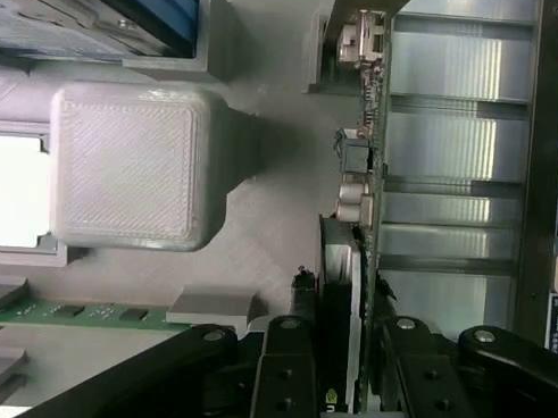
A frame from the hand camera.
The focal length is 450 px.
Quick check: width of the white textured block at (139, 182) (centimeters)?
~2.8 centimeters

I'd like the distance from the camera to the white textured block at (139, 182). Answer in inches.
~2.9 inches

